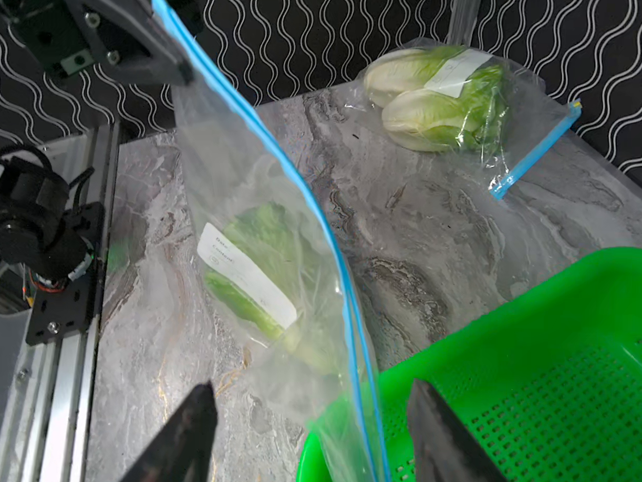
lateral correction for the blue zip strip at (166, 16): Left.
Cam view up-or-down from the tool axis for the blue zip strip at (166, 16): Up.
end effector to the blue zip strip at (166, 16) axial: 4.6 inches.
